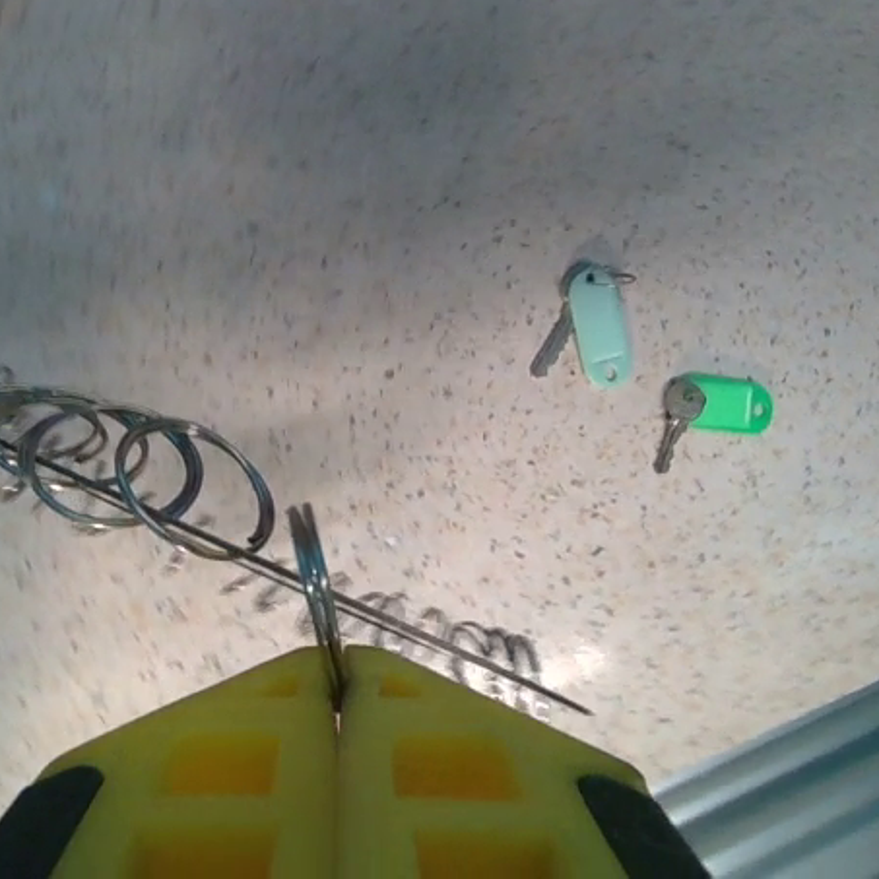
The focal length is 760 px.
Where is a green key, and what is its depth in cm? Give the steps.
Pixel: (740, 402)
Endpoints: (726, 430), (730, 379)
Size in the image = √((730 − 726)² + (430 − 379)²) = 51 px
True size ≈ 2.1 cm
Distance = focal length × true size / size in the image = 760 × 2.1 / 51 = 31.3 cm
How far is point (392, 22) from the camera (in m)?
0.296
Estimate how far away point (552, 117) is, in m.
0.309
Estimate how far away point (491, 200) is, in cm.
30.1
